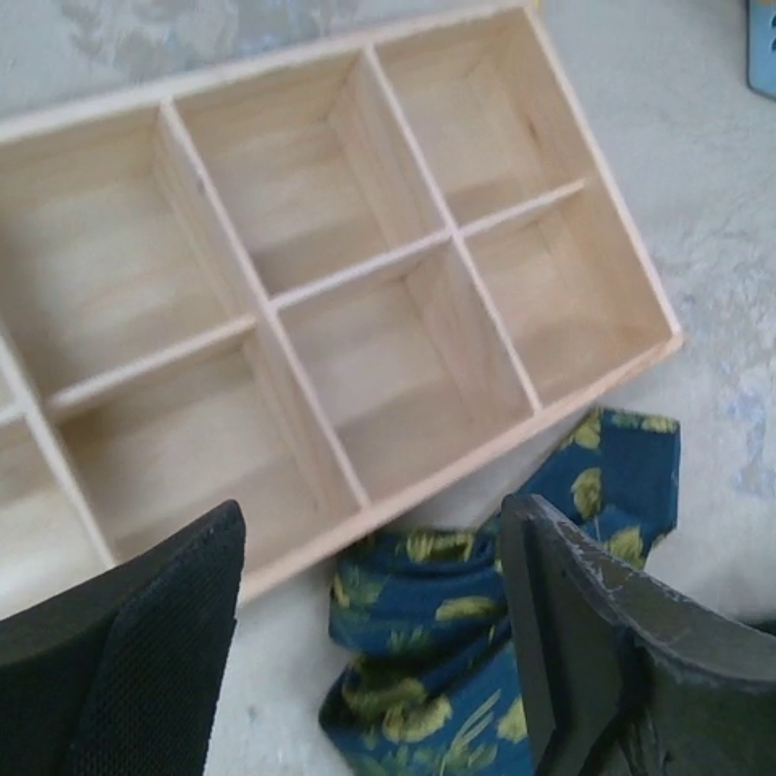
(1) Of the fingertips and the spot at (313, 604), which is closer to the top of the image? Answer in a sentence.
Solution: The fingertips are closer to the top edge than the spot at (313, 604).
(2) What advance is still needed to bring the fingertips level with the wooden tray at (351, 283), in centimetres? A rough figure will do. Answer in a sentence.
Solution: Depth-wise, along the approach, the wooden tray at (351, 283) lies in front of the fingers by 12 centimetres.
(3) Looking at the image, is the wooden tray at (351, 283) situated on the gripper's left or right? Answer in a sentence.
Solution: The side of the gripper that the wooden tray at (351, 283) is on is the left.
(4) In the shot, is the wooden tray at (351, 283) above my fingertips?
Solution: Yes.
